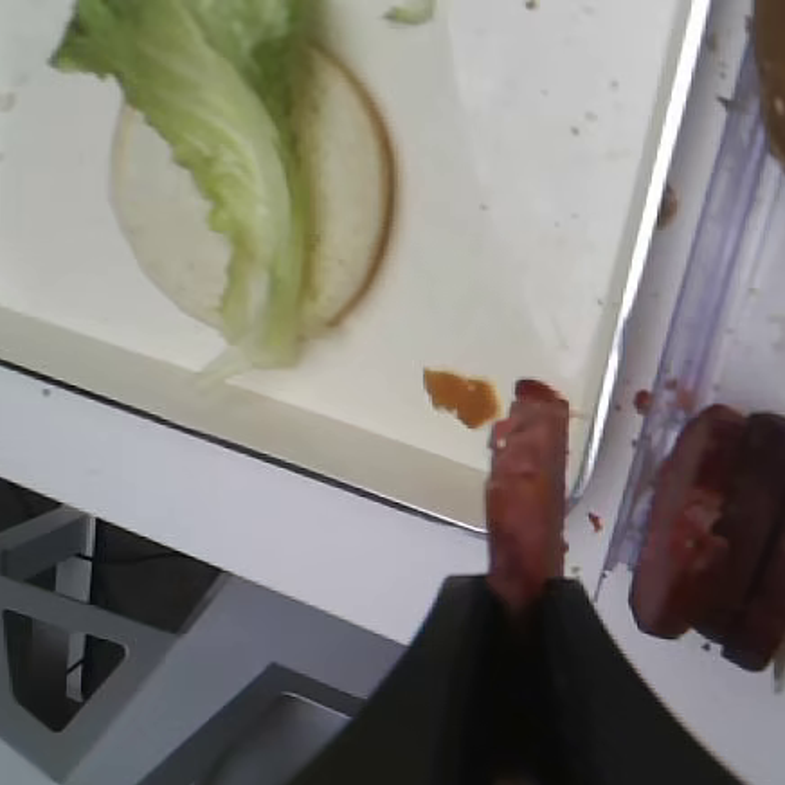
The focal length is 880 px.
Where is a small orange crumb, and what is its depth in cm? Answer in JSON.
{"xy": [461, 397], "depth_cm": 26.8}
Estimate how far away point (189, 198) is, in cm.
26.5
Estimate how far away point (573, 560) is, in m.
0.272
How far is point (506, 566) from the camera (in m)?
0.110
